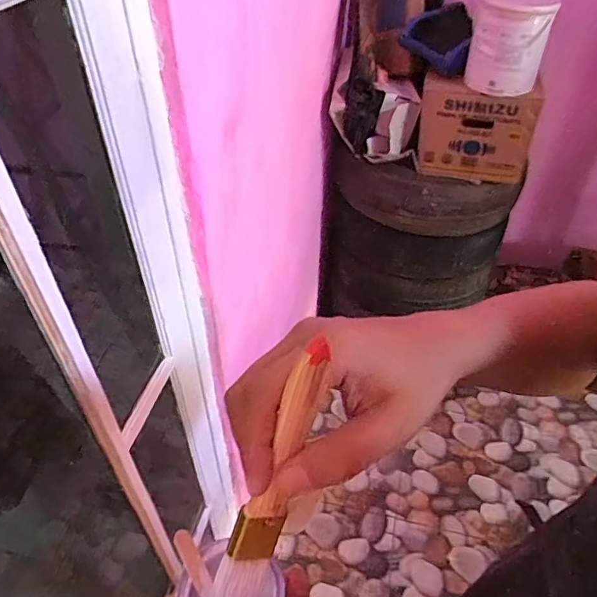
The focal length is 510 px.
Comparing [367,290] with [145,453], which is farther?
[367,290]

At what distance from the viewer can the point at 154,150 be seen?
55.1cm

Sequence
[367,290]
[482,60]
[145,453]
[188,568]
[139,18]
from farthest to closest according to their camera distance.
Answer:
1. [367,290]
2. [145,453]
3. [482,60]
4. [139,18]
5. [188,568]

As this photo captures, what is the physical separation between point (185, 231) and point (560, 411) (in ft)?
1.75

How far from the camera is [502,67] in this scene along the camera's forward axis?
48.92 inches

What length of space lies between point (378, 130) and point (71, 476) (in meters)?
1.34

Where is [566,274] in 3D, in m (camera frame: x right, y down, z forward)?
(1.087, -0.097, 2.040)

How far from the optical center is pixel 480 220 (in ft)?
4.87

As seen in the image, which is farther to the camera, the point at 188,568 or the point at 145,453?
the point at 145,453

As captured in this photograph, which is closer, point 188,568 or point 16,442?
point 188,568

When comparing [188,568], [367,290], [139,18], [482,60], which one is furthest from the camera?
[367,290]

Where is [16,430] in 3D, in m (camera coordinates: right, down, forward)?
(-0.826, 0.386, 1.510)

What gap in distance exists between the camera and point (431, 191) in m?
1.43

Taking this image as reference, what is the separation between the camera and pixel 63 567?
133.7 centimetres

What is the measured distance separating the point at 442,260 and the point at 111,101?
4.335ft

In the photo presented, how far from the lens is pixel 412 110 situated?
52.35 inches

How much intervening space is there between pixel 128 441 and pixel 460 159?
114.6 cm

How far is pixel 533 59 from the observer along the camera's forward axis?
1210mm

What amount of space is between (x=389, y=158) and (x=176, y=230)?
0.94 m

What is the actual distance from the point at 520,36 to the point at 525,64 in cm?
7.7

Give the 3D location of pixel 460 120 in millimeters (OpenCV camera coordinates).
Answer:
(425, -469, 1321)

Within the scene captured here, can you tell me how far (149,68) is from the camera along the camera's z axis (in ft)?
1.68

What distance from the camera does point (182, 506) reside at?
56.39 inches
